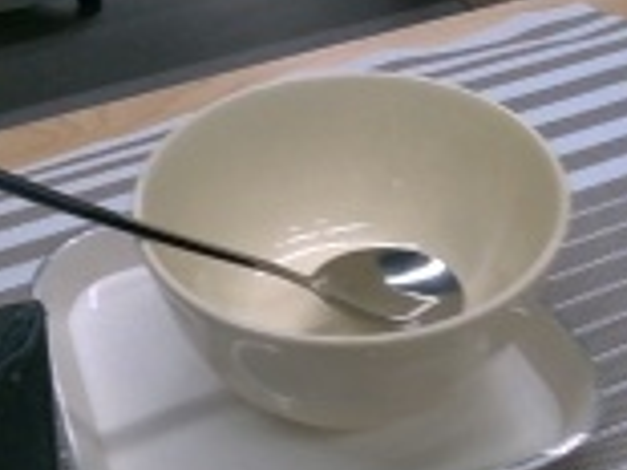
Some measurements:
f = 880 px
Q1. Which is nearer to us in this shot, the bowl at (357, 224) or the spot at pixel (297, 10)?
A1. the bowl at (357, 224)

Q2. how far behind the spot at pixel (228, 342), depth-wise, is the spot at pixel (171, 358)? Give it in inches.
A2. 2.8 inches

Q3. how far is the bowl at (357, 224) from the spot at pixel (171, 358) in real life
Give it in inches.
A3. 3.0 inches

